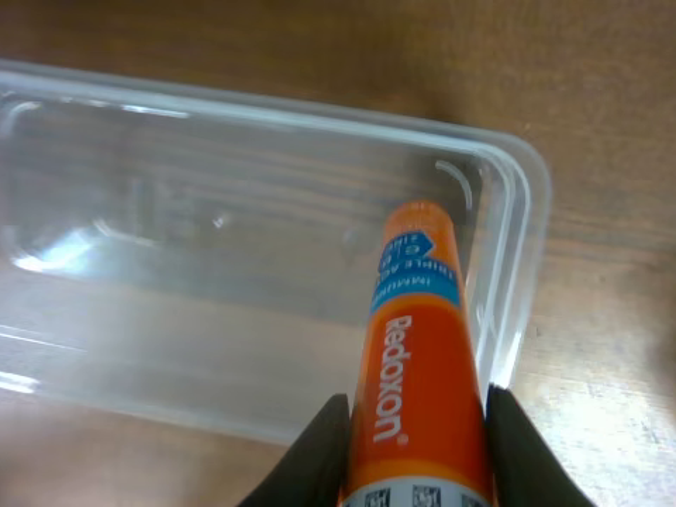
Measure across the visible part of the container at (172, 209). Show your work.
Real size ≈ 22.2 cm
Opposite edges: (209, 429), (256, 95)
Size in pixels = √((256 − 209)² + (429 − 95)²) = 337 px
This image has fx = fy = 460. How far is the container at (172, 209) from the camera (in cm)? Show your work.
Distance = focal length × real size ÷ size in pixels = 460 × 22.2 ÷ 337 = 30.3 cm
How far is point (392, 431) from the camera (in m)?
0.080
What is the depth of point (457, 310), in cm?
11.5
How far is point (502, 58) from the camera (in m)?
0.242
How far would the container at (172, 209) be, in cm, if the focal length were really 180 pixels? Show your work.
Distance = focal length × real size ÷ size in pixels = 180 × 22.2 ÷ 337 = 11.9 cm
